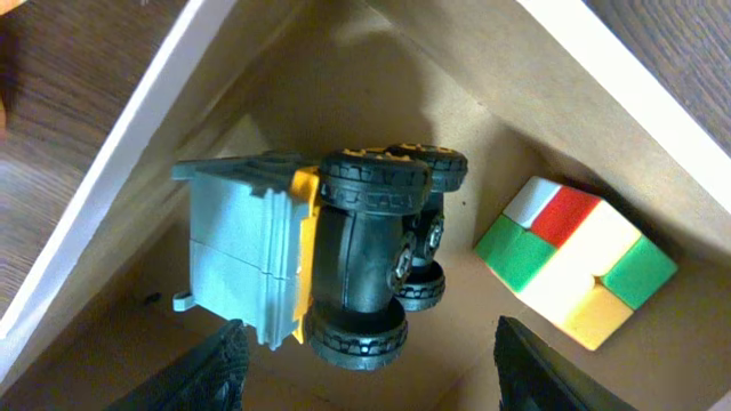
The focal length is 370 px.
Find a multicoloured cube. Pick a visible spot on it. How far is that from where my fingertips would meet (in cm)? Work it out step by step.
Where the fingertips would meet: at (361, 340), depth: about 9.5 cm
Multicoloured cube: at (571, 257), depth: about 14.4 cm
Forward = object depth - fingertip depth = 14.4 - 9.5 = 4.9 cm
Right of the fingertips: about 8.2 cm
Down from the fingertips: about -1.4 cm
Total distance = sqrt(forward^2 + right^2 + down^2) = sqrt(4.9^2 + 8.2^2 + (-1.4)^2) = 9.7 cm
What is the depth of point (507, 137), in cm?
18.0
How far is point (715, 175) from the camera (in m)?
0.09
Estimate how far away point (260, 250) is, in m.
0.10
